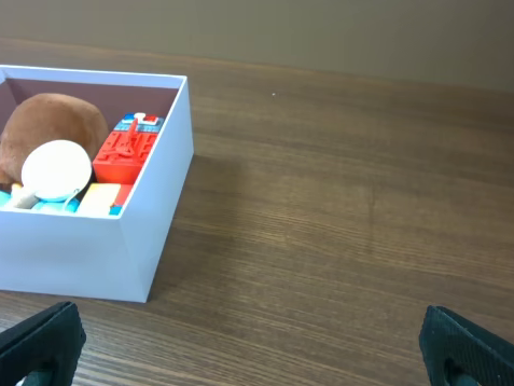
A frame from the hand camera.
**to point at the plush @ (51, 124) how must the gripper move in left right and up down
Report lengths in inches. Answer in JSON. Use signs: + is right and down.**
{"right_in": -6.5, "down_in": -0.1}

**how far is the container @ (51, 253) away from the gripper tips
Report lengths in inches. Answer in JSON.**
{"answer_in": 7.1}

**What's the along-axis gap between the gripper tips and the plush @ (51, 124) (inches)? Answer in JSON.**
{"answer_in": 8.2}

